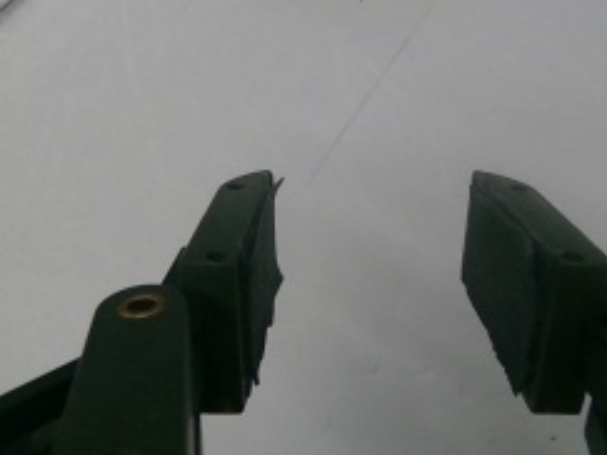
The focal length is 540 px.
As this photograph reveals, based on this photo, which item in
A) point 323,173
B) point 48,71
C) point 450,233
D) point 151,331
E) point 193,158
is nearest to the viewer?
point 151,331

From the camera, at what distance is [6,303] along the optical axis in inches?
7.99

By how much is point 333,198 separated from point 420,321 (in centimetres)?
5.2

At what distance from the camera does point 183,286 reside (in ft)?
0.249

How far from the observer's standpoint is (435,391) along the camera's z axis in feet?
0.466

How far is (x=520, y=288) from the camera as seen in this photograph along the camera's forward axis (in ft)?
0.261

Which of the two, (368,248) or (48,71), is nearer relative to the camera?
(368,248)

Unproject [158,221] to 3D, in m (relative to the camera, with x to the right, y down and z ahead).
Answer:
(-0.052, -0.003, 0.201)

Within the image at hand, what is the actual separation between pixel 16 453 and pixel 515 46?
0.192 m

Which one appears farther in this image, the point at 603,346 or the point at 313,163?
the point at 313,163

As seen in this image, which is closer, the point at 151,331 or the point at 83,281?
the point at 151,331

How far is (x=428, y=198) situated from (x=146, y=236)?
3.98 inches

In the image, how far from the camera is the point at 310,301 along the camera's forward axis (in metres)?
0.166

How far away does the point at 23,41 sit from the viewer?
0.295 meters

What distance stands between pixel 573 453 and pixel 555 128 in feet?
0.319

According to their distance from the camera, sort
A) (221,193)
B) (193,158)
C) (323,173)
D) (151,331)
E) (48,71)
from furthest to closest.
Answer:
(48,71) → (193,158) → (323,173) → (221,193) → (151,331)

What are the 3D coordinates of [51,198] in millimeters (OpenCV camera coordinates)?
(-102, -12, 224)

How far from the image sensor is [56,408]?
6.8 cm

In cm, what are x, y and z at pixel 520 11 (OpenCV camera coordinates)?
(8.3, -8.3, 20.0)

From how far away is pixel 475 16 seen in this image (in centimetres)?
20.5

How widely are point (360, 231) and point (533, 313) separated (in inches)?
3.88

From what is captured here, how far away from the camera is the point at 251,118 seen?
21.3 centimetres

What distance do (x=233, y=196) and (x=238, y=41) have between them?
0.538 feet
